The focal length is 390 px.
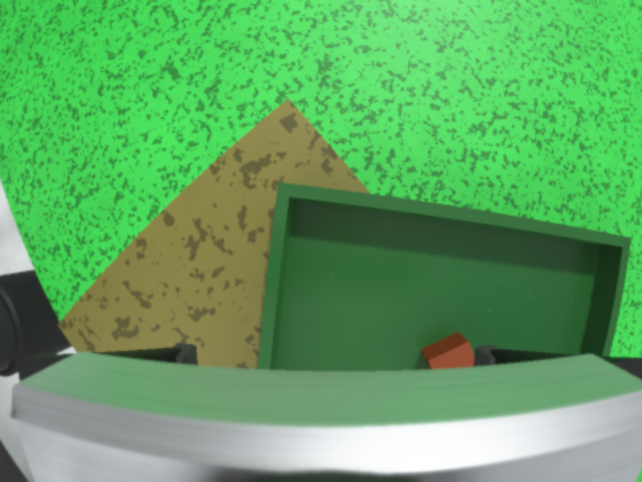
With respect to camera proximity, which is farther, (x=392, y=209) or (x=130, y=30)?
(x=130, y=30)

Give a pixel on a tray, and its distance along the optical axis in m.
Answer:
(428, 281), 0.245 m

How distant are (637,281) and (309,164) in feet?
0.905

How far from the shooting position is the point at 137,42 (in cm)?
25.0

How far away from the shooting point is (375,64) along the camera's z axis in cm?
24.3

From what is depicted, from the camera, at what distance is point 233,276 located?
0.254 metres

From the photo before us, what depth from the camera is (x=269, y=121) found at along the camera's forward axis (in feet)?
0.814

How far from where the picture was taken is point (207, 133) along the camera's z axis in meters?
0.251

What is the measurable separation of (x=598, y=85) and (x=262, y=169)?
268mm

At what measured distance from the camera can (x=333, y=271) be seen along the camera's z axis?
248 mm

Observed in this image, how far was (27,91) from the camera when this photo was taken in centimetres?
25.7

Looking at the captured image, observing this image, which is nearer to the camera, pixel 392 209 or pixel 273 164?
pixel 392 209

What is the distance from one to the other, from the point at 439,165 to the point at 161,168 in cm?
19.0

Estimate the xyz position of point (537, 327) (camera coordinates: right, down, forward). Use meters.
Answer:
(0.154, 0.062, 0.243)

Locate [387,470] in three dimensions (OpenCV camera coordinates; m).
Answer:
(0.008, 0.028, 0.041)

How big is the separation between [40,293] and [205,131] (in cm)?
21.7

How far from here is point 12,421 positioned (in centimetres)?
127.9
